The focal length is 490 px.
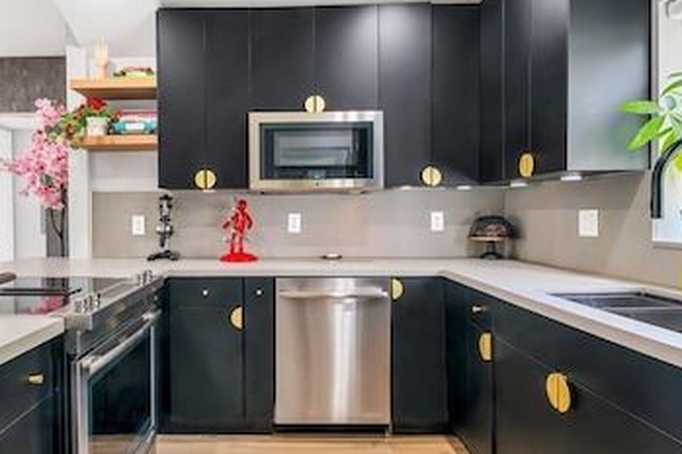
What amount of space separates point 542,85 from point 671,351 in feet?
4.36

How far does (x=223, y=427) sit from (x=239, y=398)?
17cm

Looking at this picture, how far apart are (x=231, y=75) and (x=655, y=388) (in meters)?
2.25

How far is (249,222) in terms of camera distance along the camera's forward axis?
9.34ft

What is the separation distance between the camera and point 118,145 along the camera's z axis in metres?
2.62

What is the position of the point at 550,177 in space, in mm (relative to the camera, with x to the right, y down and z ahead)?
(868, -220, 2227)

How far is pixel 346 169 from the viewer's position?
266 centimetres

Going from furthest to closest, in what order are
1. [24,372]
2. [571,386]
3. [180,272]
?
[180,272]
[571,386]
[24,372]

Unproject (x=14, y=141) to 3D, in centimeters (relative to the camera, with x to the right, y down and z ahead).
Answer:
(-385, -100, 529)

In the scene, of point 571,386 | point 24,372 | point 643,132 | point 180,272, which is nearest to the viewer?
point 24,372

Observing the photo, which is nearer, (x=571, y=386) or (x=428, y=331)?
(x=571, y=386)

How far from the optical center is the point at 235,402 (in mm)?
2491

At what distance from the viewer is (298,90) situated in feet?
8.72

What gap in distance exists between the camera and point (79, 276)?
2.00 m

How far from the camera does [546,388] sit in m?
1.67

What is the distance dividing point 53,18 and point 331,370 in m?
2.69

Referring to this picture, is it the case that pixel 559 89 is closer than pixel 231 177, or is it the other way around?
pixel 559 89

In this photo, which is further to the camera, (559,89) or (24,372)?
(559,89)

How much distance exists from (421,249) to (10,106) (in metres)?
3.30

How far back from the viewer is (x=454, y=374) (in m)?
2.54

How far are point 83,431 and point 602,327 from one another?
139 centimetres

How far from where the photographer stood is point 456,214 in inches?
124

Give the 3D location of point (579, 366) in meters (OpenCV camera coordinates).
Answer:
(0.64, 0.38, 1.49)
